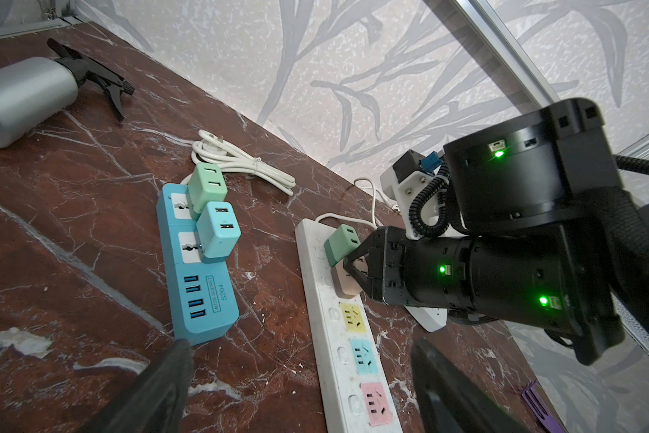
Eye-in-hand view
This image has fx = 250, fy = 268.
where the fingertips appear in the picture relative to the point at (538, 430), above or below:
Above.
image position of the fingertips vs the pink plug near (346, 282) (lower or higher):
Lower.
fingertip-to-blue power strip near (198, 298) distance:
15.6 centimetres.
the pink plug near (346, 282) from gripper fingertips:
23.3 centimetres.
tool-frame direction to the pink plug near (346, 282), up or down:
Down.
